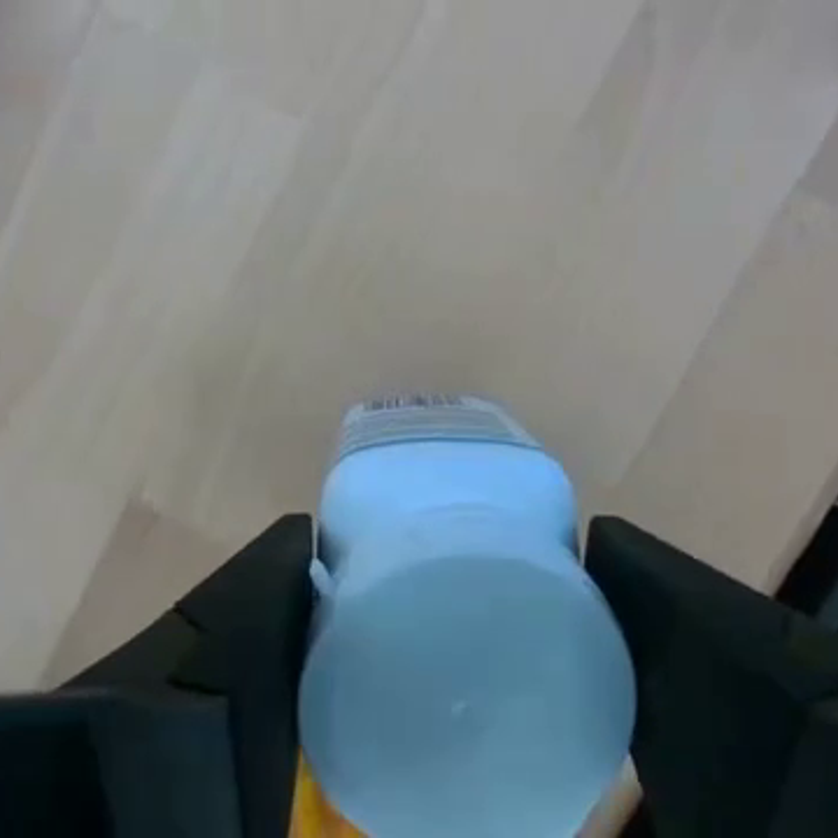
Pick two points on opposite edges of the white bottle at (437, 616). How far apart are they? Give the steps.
True span ≈ 3.2 cm
Endpoints: (315, 616), (611, 616)
Span in the image = 611 - 315 = 296 px
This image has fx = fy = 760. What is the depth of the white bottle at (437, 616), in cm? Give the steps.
Depth = focal length · true span / span in the image = 760 · 3.2 / 296 = 8.2 cm
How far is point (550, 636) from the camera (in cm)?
8.1
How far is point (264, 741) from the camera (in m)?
0.078
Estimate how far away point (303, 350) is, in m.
0.161
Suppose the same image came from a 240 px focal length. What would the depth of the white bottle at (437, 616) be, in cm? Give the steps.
Depth = focal length · true span / span in the image = 240 · 3.2 / 296 = 2.6 cm
